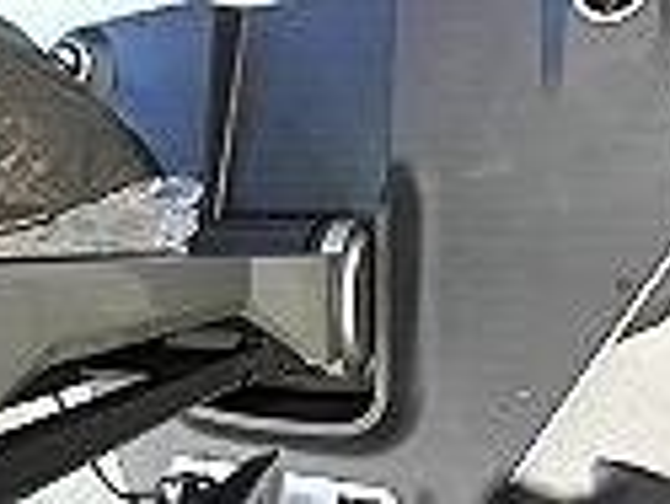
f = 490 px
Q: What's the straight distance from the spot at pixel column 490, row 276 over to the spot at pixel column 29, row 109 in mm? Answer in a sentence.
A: distance from the spot at pixel column 490, row 276 to the spot at pixel column 29, row 109 is roughly 316 millimetres
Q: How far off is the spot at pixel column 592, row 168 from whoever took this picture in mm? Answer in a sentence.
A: The range from the camera to the spot at pixel column 592, row 168 is 356 millimetres.
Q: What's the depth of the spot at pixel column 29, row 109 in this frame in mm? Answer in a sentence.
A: The spot at pixel column 29, row 109 appears at a camera distance of 267 millimetres.
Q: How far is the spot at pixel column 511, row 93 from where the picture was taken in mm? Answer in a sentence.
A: The z-distance from the camera to the spot at pixel column 511, row 93 is 379 millimetres.
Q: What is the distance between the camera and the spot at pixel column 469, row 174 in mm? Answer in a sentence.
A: Seen from the camera, the spot at pixel column 469, row 174 lies at a depth of 386 millimetres.
